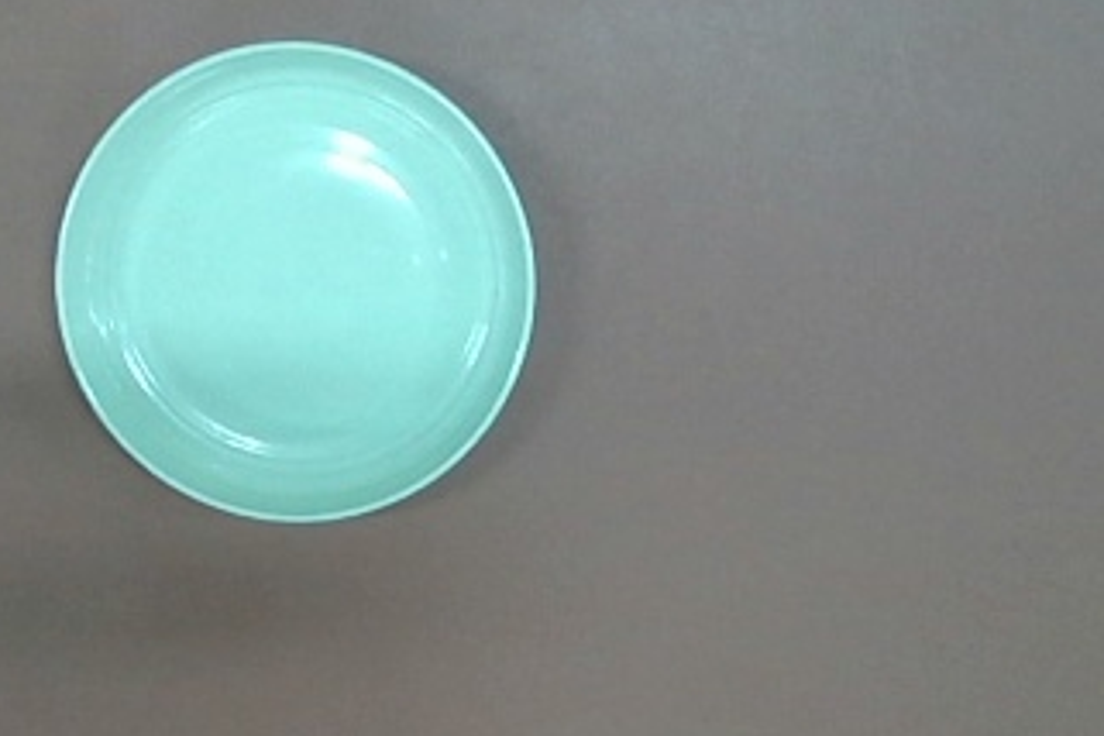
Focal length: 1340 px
### The green plate @ (294, 232) width in inches? Just the number.
7.7

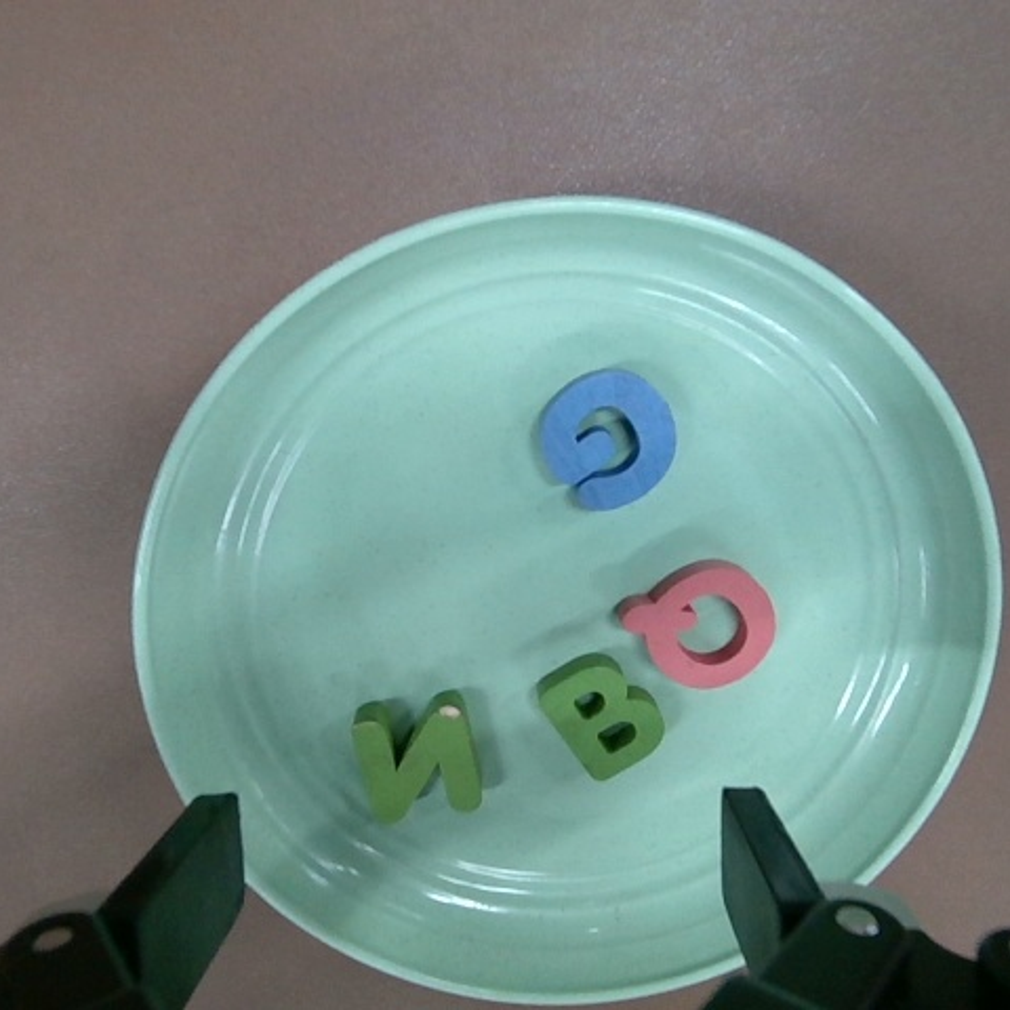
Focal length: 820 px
### The green letter @ (602, 716) width in inches? Just the number.
0.9

